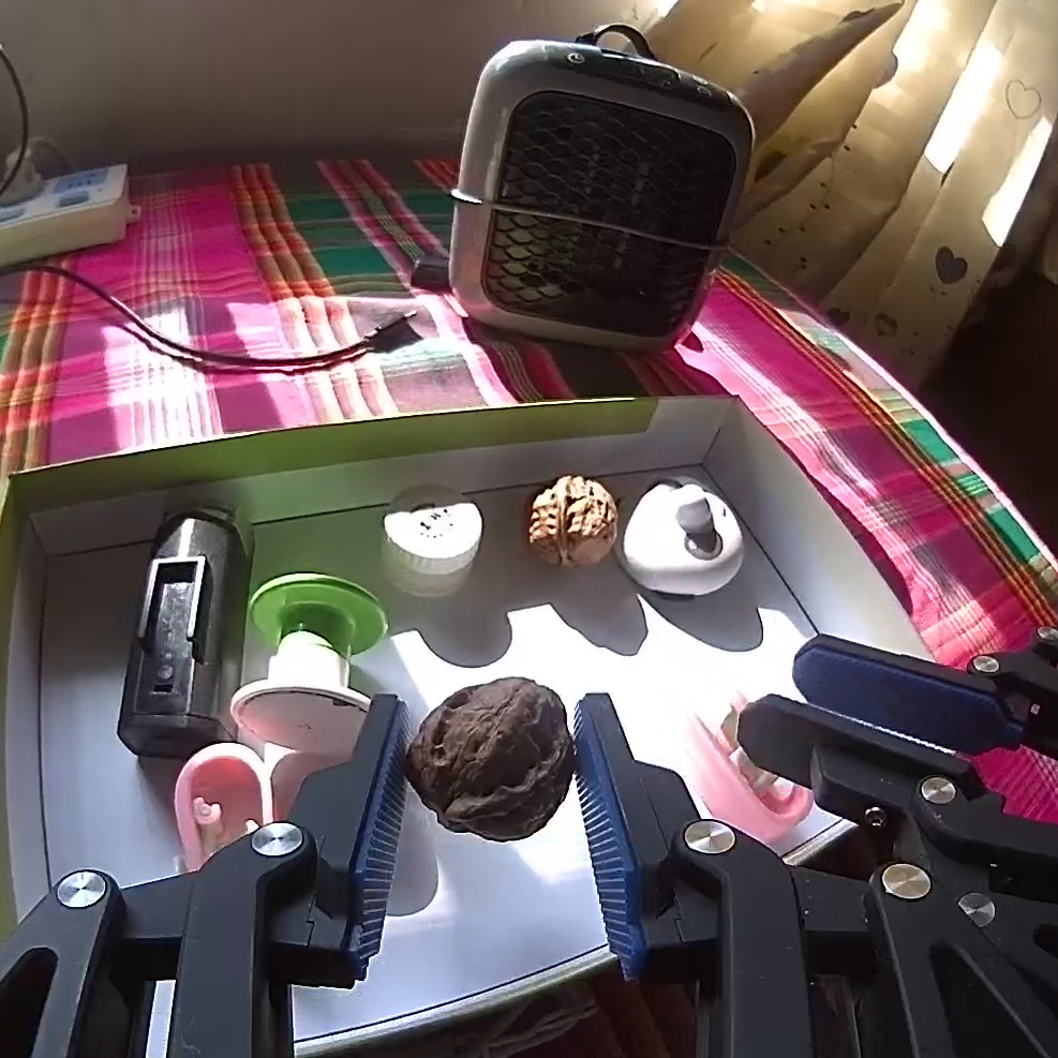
1. how far is the green-and-white spool at pixel column 307, row 651 from the shallow white tray at pixel column 317, row 448 in real life
6.4 cm
2. Order the dark brown walnut at pixel column 492, row 757 and the white round holder by distance to the camera: which is closest?
The dark brown walnut
3. Which is the more distant of the green-and-white spool and the white cap?
The white cap
4. I need the width of the pale walnut at pixel column 574, row 520.
2.6 cm
5. Which is nearer to the camera, would you say: the small grey heater or the shallow white tray?
The shallow white tray
6. How much distance separates the camera from the pale walnut at pixel column 574, row 520?
18.6 cm
7. will need to grip the white cap, how wide is it
2.6 cm
